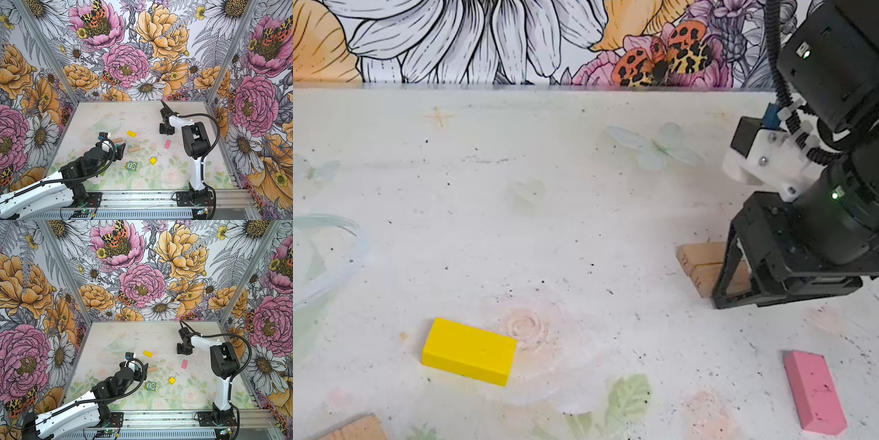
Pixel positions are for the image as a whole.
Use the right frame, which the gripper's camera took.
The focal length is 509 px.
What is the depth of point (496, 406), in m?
0.35
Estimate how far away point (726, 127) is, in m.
0.66
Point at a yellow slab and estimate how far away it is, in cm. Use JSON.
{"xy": [468, 351], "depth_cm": 35.0}
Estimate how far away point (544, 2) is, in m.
0.59
